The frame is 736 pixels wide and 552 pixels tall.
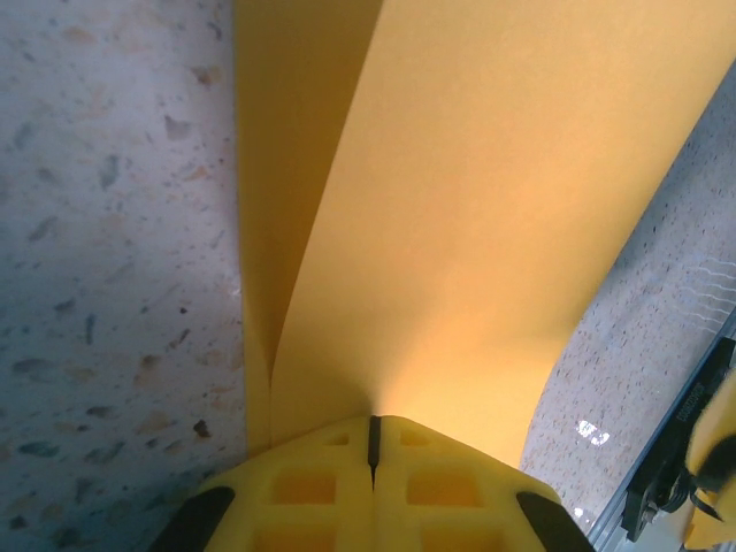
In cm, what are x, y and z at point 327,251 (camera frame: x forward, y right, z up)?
(7.0, -0.6, 0.4)

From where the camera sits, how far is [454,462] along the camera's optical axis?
7.0 cm

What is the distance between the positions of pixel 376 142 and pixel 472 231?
3.4 centimetres

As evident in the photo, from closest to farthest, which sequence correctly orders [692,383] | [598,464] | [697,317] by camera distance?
[598,464] < [697,317] < [692,383]

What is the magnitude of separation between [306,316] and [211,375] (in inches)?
0.66

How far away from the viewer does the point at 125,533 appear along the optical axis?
2.50 inches

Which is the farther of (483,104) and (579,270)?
(579,270)

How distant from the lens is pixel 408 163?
0.241ft

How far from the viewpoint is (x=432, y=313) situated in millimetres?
94

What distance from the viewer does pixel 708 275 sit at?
0.288m

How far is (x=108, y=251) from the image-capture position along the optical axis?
5.2 centimetres

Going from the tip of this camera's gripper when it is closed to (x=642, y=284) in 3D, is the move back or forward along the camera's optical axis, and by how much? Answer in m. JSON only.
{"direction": "forward", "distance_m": 0.103}

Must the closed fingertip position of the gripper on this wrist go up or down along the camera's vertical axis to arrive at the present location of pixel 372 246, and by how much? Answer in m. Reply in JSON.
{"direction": "up", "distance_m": 0.039}

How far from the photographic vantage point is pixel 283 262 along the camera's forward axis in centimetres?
6.6

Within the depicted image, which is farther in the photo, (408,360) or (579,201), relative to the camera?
(579,201)

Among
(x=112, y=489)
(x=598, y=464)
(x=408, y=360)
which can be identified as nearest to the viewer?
(x=112, y=489)

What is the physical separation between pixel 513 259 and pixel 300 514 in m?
0.077

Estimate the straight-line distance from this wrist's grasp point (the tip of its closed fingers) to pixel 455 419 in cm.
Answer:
3.3

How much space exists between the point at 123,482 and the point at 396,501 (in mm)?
38

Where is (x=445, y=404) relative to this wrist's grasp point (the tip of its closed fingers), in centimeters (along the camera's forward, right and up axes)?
(1.8, 1.8, 0.2)

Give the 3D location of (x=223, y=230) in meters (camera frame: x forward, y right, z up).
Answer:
(0.061, -0.020, 0.006)

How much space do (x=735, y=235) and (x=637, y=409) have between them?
0.152 meters

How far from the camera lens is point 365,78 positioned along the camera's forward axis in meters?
0.062

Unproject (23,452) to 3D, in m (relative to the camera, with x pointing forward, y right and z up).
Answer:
(0.052, -0.040, -0.021)

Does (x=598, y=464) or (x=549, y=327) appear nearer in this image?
(x=549, y=327)

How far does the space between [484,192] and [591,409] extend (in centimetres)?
15.3

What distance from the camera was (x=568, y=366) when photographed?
16.2 cm
